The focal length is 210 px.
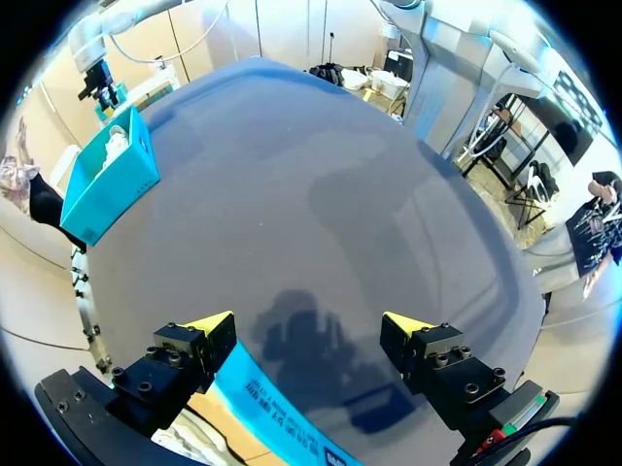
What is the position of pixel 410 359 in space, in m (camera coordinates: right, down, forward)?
(0.045, 0.054, 0.071)

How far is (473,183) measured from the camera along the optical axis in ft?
4.700

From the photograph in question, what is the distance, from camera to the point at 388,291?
0.318 meters

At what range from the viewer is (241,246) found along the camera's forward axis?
0.345 m

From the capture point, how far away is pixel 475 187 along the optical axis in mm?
1409

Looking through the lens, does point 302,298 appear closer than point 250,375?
No

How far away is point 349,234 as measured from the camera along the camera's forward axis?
356 mm

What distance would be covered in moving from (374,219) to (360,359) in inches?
9.74

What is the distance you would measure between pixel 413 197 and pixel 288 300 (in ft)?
1.067

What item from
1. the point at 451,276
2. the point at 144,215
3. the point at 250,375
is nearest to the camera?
the point at 250,375

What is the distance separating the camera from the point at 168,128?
500mm

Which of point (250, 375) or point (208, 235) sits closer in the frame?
point (250, 375)

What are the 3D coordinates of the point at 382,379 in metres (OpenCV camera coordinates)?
(0.118, 0.228, 0.259)

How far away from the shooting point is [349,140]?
455 millimetres

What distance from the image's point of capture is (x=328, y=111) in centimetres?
50.7

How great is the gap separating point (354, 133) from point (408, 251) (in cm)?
32.3

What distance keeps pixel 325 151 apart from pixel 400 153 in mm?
193

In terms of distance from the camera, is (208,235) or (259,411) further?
(208,235)

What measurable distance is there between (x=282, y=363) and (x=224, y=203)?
1.016ft

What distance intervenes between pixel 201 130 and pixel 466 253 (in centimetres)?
74.7

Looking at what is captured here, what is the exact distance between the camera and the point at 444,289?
317 millimetres

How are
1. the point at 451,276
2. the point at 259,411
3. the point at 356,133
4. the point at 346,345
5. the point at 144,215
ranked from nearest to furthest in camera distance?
the point at 259,411
the point at 346,345
the point at 451,276
the point at 144,215
the point at 356,133

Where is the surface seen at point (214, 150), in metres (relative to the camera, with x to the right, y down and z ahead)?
(-0.236, -0.216, 0.440)
